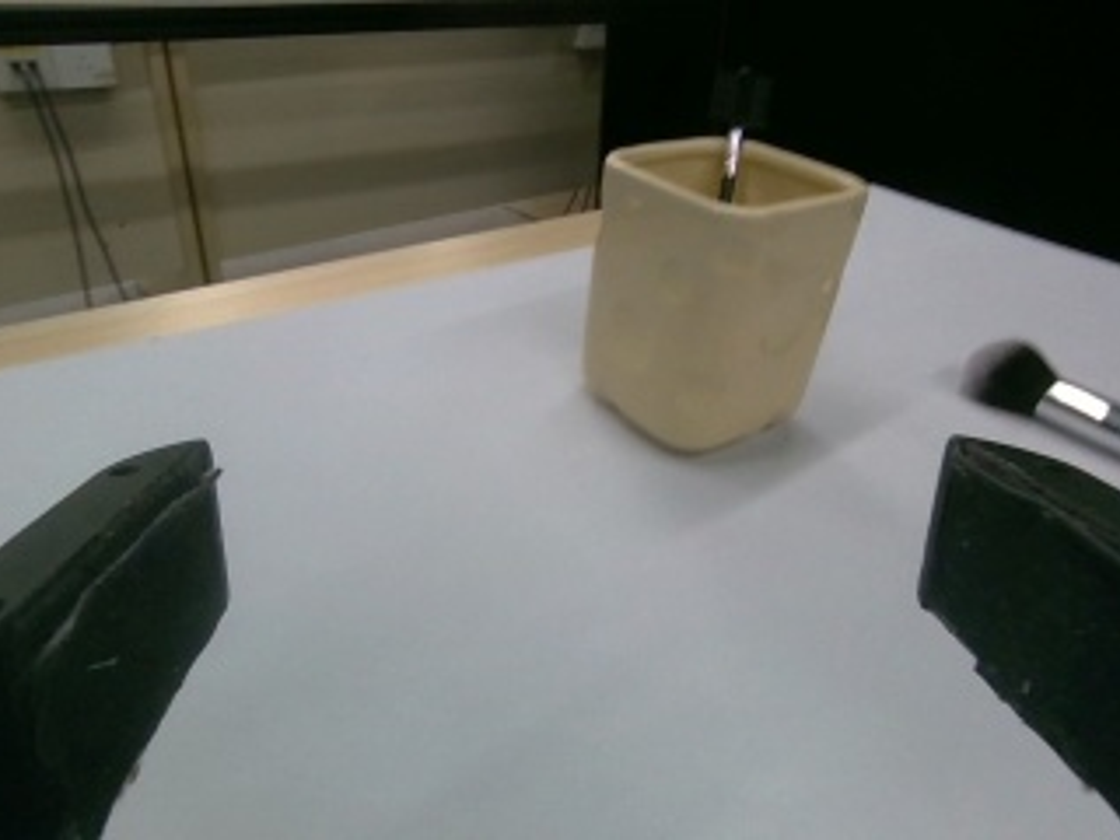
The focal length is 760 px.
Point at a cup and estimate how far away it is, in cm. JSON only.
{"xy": [719, 271], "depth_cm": 26.9}
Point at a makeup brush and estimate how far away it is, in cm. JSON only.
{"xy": [1009, 383], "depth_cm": 35.5}
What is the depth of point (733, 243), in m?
0.262
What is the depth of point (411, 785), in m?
0.197
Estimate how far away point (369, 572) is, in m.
0.259
